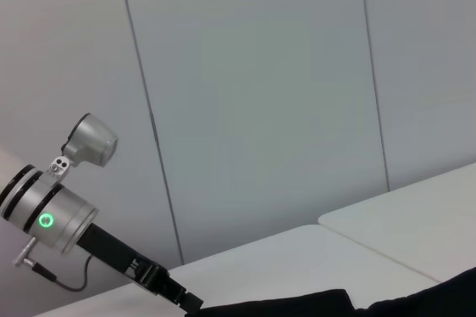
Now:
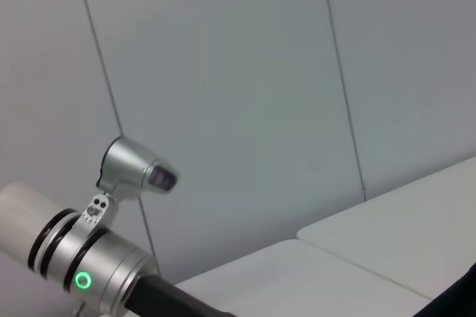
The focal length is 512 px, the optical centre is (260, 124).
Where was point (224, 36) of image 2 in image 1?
[257, 17]
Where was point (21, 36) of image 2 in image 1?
[59, 4]
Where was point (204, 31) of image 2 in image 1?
[238, 10]
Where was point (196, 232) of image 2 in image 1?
[218, 210]
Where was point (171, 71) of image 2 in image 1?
[203, 48]
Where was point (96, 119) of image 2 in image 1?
[126, 92]
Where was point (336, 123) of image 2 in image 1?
[364, 112]
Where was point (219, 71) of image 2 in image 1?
[250, 52]
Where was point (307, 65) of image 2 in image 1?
[338, 51]
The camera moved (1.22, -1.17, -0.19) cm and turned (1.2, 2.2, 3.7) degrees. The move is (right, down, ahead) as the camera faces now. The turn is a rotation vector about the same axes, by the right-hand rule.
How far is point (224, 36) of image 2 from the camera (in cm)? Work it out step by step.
Match in image 1: (257, 17)
Lens distortion: small
Corrected for the turn = (257, 17) rotated by (-1.2, -2.2, -3.7) degrees = (231, 29)
Shift in x = 231 - 224 = 7 px, too small to triangulate
Depth ~ 83.0 cm
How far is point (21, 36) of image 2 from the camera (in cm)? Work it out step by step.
Match in image 1: (59, 4)
Lens distortion: small
Corrected for the turn = (59, 4) rotated by (-1.2, -2.2, -3.7) degrees = (30, 27)
Shift in x = 30 - 21 = 9 px, too small to triangulate
Depth ~ 72.5 cm
